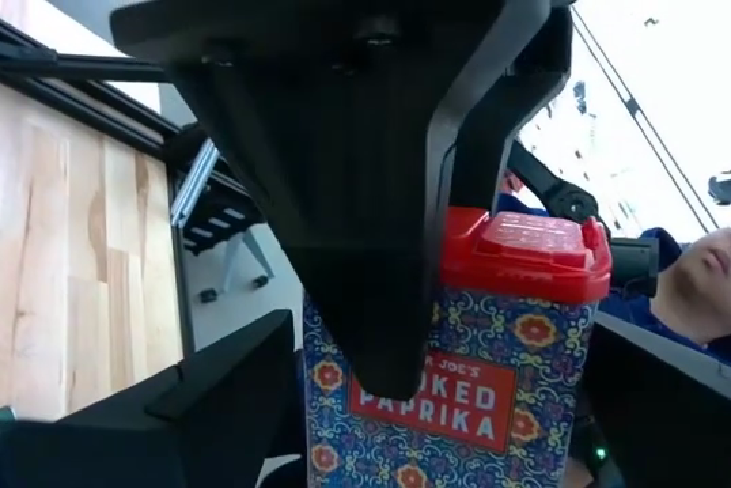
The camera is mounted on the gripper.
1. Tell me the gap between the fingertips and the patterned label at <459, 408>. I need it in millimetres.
Looks like 26 millimetres.
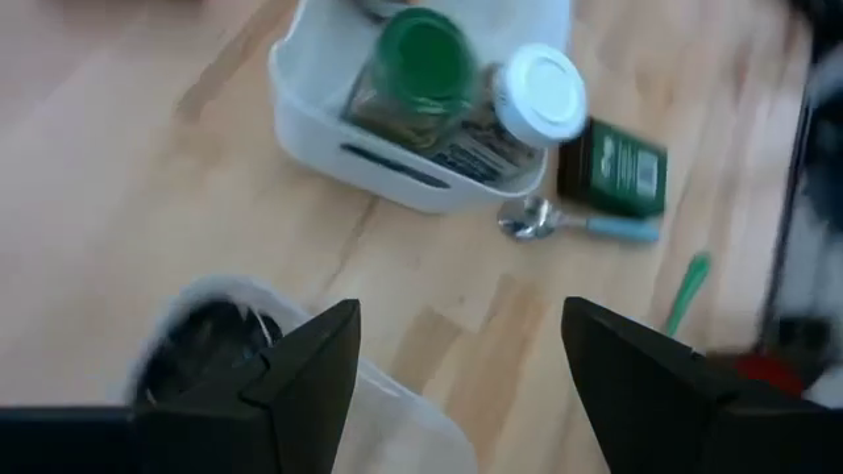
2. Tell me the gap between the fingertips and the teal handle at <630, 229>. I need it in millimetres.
Looks like 268 millimetres.
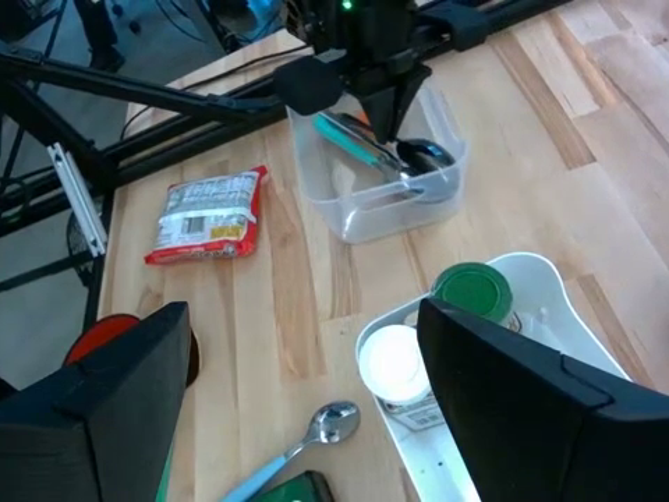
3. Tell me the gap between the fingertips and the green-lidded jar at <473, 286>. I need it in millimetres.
Looks like 187 millimetres.
